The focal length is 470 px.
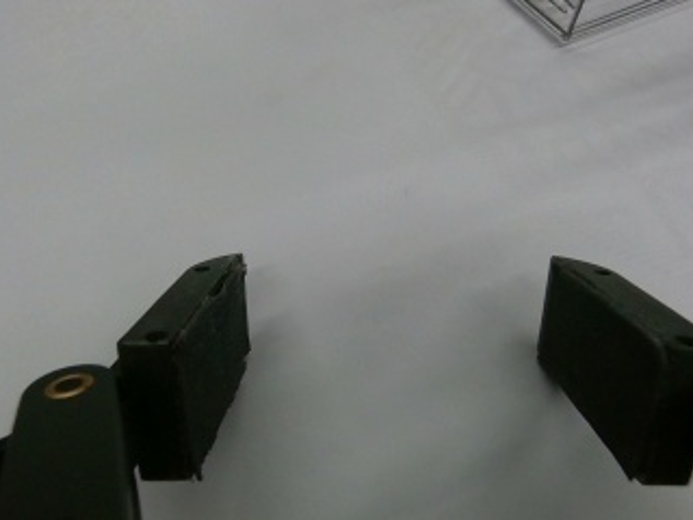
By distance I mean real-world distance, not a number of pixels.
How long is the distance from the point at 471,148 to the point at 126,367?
0.12 metres

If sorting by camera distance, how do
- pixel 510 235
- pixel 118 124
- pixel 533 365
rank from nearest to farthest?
pixel 533 365 < pixel 510 235 < pixel 118 124

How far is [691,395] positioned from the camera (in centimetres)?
6.3

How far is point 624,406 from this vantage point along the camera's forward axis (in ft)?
0.23

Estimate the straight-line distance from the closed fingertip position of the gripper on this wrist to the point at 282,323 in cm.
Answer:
2.8

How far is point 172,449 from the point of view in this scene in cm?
6.7

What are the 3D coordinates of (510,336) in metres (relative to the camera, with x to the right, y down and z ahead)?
(0.040, 0.019, 0.115)

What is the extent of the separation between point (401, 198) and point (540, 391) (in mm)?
63

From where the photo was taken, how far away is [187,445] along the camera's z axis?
68 millimetres

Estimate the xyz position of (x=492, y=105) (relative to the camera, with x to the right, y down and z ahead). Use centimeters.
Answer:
(4.7, -5.0, 15.2)

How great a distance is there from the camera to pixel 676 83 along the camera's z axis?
0.15 meters

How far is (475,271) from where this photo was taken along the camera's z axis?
0.407ft

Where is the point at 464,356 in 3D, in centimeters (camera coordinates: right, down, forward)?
(2.8, 2.3, 11.3)

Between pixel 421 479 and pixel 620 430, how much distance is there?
44mm

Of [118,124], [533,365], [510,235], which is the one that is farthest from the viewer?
[118,124]

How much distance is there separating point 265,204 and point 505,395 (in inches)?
3.23

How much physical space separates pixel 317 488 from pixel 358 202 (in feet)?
0.25

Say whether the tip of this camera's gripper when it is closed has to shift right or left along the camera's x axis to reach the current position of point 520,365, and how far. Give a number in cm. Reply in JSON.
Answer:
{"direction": "right", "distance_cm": 3.1}

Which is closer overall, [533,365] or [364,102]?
[533,365]

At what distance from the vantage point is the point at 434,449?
0.339ft

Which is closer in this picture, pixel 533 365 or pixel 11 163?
pixel 533 365

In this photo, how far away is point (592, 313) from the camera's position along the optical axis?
79 millimetres

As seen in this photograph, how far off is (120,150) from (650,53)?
7.10 inches

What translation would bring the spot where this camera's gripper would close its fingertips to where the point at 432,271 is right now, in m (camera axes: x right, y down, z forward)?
(0.012, -0.004, 0.011)

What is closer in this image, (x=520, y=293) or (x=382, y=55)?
(x=520, y=293)

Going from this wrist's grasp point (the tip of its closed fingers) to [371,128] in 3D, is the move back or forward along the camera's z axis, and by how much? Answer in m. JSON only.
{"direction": "forward", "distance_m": 0.035}

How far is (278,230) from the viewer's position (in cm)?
13.3
